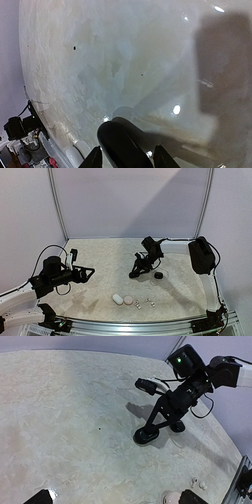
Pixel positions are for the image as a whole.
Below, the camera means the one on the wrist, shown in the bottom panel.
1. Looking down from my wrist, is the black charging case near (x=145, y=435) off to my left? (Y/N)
N
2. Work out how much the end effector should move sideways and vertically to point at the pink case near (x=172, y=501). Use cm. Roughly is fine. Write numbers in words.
Twelve centimetres right, then eighteen centimetres down
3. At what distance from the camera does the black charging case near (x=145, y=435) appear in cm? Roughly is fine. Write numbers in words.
Thirty-six centimetres
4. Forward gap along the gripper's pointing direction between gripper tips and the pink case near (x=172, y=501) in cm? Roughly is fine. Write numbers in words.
Twelve centimetres
